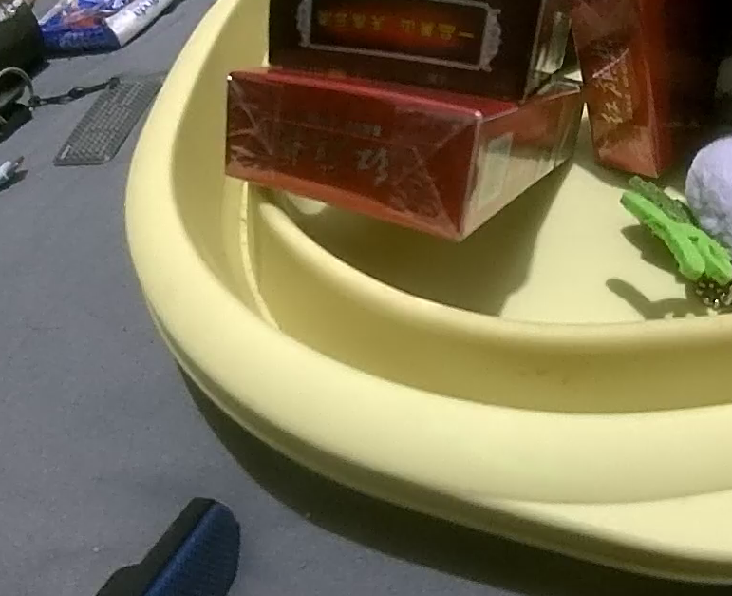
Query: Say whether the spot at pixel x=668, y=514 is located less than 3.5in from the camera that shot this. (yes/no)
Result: Yes.
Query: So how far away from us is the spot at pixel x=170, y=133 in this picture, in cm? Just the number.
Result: 12.6
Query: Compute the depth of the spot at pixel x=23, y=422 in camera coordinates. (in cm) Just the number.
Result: 13.0
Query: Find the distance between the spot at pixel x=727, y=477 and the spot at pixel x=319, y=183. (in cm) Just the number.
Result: 8.4
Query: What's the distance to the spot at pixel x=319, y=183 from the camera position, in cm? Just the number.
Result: 10.7
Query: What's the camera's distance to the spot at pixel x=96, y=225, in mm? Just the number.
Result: 171
